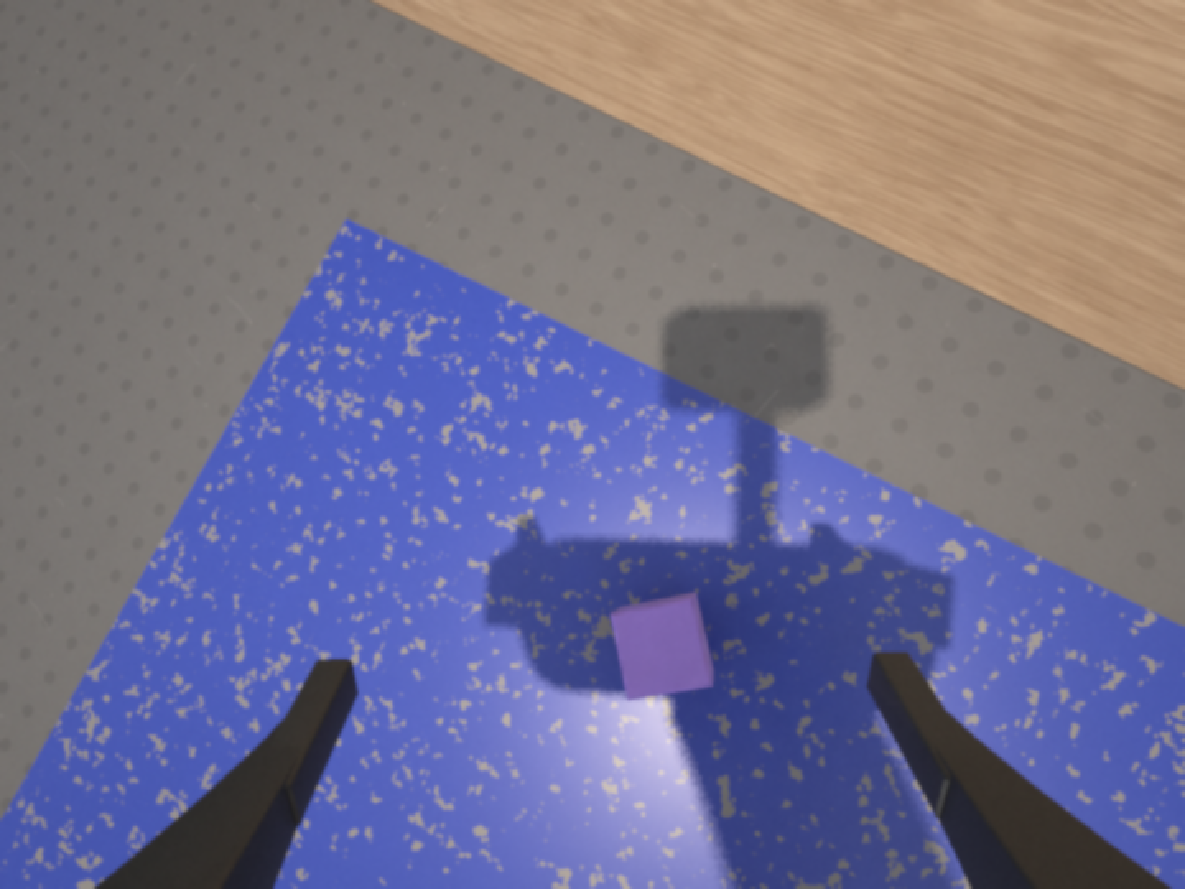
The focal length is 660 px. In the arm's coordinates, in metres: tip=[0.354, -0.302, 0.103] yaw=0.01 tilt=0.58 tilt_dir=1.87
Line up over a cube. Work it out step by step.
Cube: pixel (662, 647)
Spot straight below the gripper: (658, 619)
Gap right in the image ≈ 0.002 m
Gap up in the image ≈ -0.010 m
Image right, in the arm's axes = (cos(yaw), sin(yaw)) = (cos(0.01), sin(0.01)) = (1.000, 0.010)
Image up, in the arm's axes = (-sin(yaw), cos(yaw)) = (-0.010, 1.000)
Move = gap right * image right + gap up * image up = 0.002 * (1.000, 0.010) + (-0.010) * (-0.010, 1.000) = (0.002, -0.010) m
Target = tip + move = (0.354, -0.302) + (0.002, -0.010) = (0.356, -0.312) m
Distance to move = sqrt(0.002^2 + (-0.010)^2) = 0.010 m
Lined up before moving (within 0.02 m)? 0.010 < 0.02, so yes
